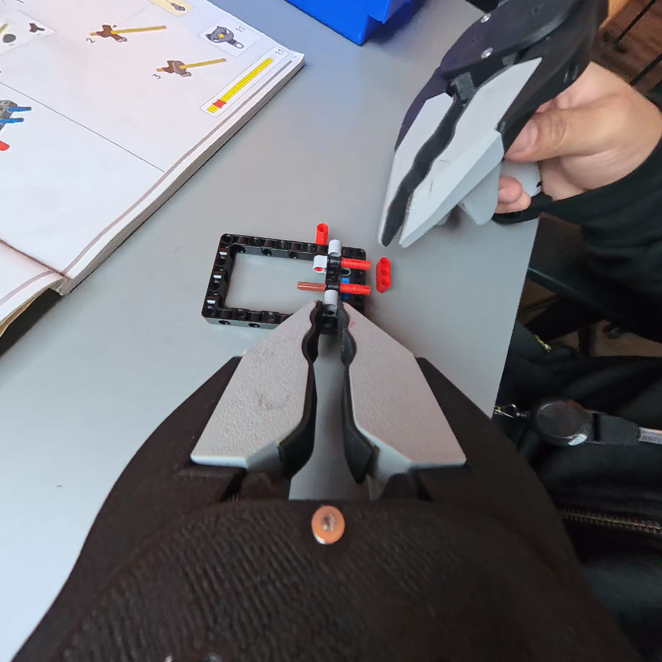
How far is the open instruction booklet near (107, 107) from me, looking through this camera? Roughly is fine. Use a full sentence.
Measured from the camera, the open instruction booklet near (107, 107) is 18 centimetres away.
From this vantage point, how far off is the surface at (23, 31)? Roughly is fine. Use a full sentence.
In camera coordinates, the surface at (23, 31) has a depth of 19 centimetres.
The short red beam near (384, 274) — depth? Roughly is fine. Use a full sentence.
The estimated depth of the short red beam near (384, 274) from the camera is 19 centimetres.
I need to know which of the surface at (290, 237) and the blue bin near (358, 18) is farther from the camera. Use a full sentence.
Of the surface at (290, 237) and the blue bin near (358, 18), the camera is farther from the blue bin near (358, 18).
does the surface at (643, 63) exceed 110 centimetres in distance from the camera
yes
